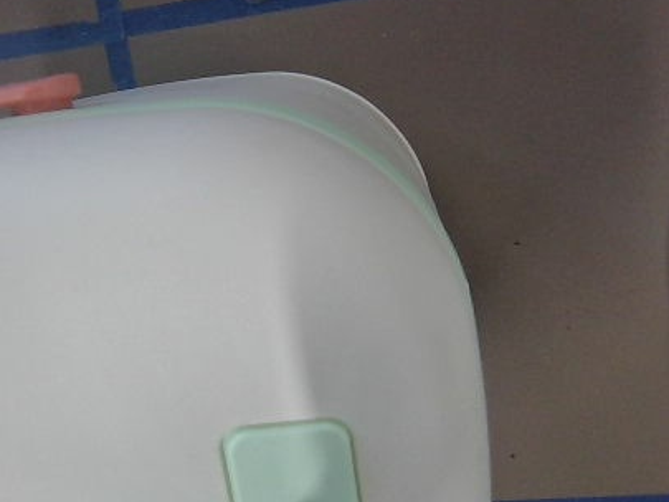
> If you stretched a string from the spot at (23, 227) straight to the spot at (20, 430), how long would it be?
4 cm
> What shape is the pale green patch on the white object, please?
Rectangular with rounded corners
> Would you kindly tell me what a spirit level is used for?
A spirit level is used to check whether a surface is perfectly horizontal or vertical.
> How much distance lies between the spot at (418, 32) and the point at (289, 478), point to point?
20 cm
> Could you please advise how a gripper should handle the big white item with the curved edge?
Grip it gently but securely by its edges, since its smooth, rounded surface could slip.
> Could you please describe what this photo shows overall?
A large, smooth white object with rounded corners and pale green details fills much of the view. It is over a brownish surface marked with strips of blue tape. A bit of something orange-red shows at the left edge.
